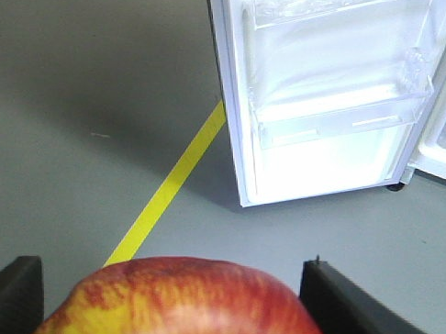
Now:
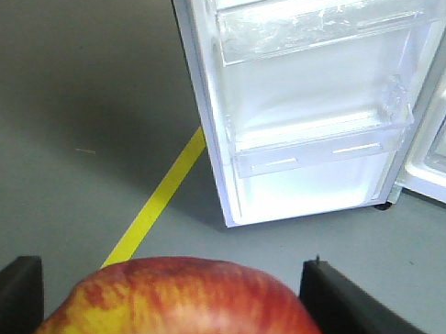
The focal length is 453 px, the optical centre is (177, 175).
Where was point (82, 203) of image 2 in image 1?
[97, 185]
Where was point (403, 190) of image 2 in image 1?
[415, 171]
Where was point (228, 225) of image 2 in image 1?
[242, 204]
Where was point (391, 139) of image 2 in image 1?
[409, 111]
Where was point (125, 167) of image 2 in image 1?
[139, 151]
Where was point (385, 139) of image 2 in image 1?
[404, 111]
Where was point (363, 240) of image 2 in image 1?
[376, 220]
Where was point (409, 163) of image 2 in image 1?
[423, 143]
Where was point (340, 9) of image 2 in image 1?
out of view
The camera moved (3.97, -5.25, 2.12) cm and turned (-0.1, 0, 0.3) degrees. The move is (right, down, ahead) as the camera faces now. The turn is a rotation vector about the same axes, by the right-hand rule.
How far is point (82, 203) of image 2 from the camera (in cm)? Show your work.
Same point in image 1: (97, 185)
Lens distortion: small
Corrected for the turn = (97, 185) rotated by (0.1, 0, -0.3) degrees = (97, 185)
Disparity in y = 185 - 203 = -18 px
Pixels from centre = 185 - 175 = 10 px
Depth = (focal length · move down - pixels from centre · move ahead) / disparity = (453 · (-5.25) - 10 · 2.12) / (-18) = (-2378.25 - 21.2) / (-18) = -2399.45 / (-18) = 133.3 cm
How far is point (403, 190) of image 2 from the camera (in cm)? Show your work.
Same point in image 1: (415, 171)
Lens distortion: small
Corrected for the turn = (415, 171) rotated by (0.1, 0, -0.3) degrees = (415, 169)
Disparity in y = 169 - 190 = -21 px
Pixels from centre = 169 - 175 = -6 px
Depth = (focal length · move down - pixels from centre · move ahead) / disparity = (453 · (-5.25) - (-6) · 2.12) / (-21) = (-2378.25 - (-12.72)) / (-21) = -2365.53 / (-21) = 112.6 cm
